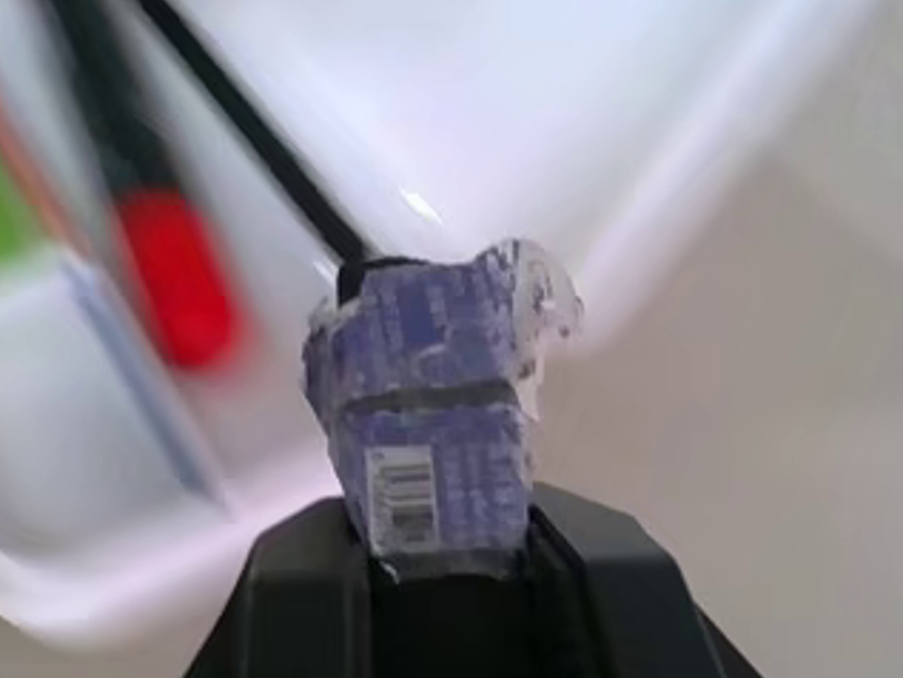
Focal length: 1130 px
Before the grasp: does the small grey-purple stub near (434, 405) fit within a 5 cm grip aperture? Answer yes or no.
Yes

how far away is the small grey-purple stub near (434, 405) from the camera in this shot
~8.5 cm

